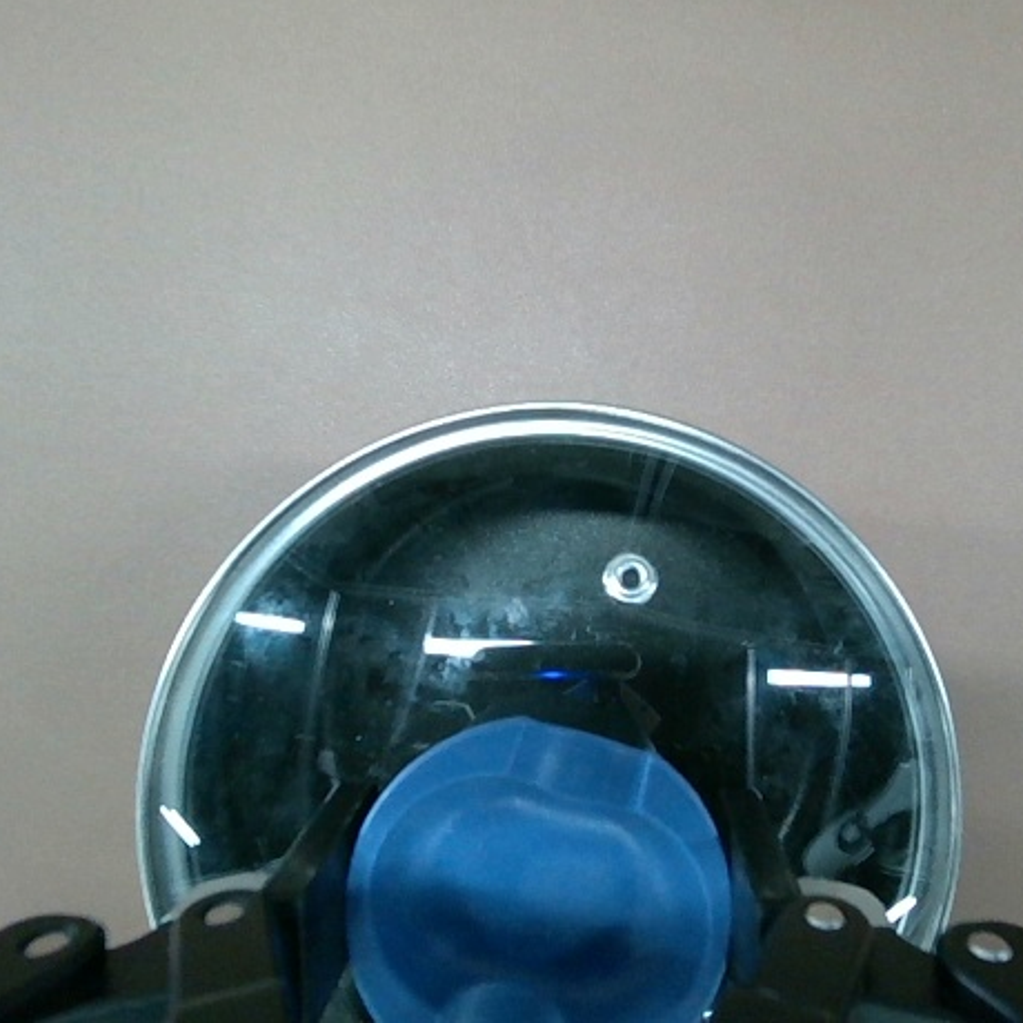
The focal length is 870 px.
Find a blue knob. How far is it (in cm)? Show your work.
Location: (543, 868)
Opposite edges: (350, 870), (726, 870)
Size in pixels = 726 − 350 = 376 px
Actual size ≈ 5.9 cm
Depth = focal length × actual size / size in pixels = 870 × 5.9 / 376 = 13.7 cm
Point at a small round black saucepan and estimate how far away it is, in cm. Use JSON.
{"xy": [528, 557], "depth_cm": 19.6}
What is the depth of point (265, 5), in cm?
26.7
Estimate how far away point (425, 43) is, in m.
0.268
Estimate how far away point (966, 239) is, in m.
0.271
